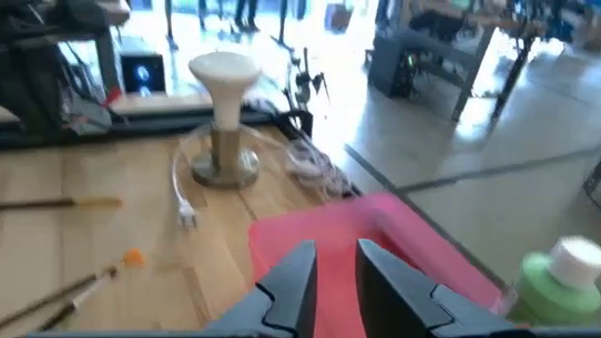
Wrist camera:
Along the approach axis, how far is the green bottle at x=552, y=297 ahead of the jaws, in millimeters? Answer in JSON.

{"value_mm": 99}

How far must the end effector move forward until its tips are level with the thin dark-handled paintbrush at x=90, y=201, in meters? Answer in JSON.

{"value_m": 0.321}

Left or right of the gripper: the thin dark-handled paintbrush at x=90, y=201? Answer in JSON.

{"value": "left"}

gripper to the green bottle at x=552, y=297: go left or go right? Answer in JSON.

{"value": "right"}

